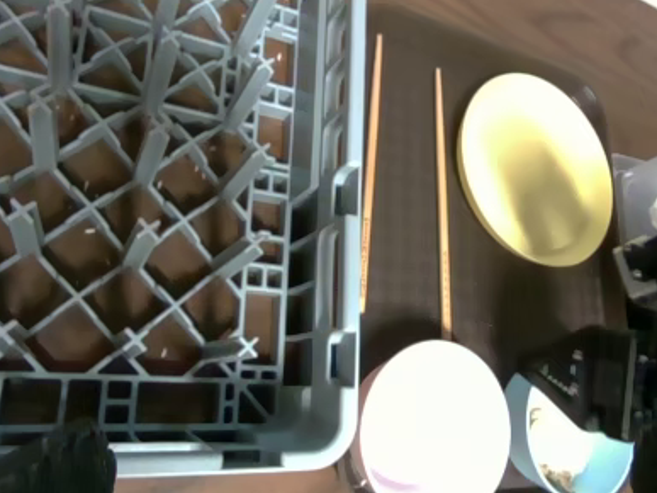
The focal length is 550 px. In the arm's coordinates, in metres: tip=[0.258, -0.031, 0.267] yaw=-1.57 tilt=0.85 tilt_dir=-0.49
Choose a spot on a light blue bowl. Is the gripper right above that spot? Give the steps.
Light blue bowl: pixel (601, 481)
Going straight down, the gripper lands at: (146, 418)
Error right in the picture ≈ 0.350 m
Error up in the picture ≈ -0.050 m
Picture right, in the arm's axes = (cos(yaw), sin(yaw)) = (cos(-1.57), sin(-1.57)) = (0.001, -1.000)
Picture up, in the arm's axes = (-sin(yaw), cos(yaw)) = (1.000, 0.001)
Move = error right × picture right + error up × picture up = 0.350 × (0.001, -1.000) + (-0.050) × (1.000, 0.001) = (-0.050, -0.350) m
New position = tip + move = (0.258, -0.031) + (-0.050, -0.350) = (0.208, -0.381) m
Length of the move = √((-0.050)² + (-0.350)²) = 0.354 m
Lined up (within 0.02 m)? 0.354 ≥ 0.02, so no
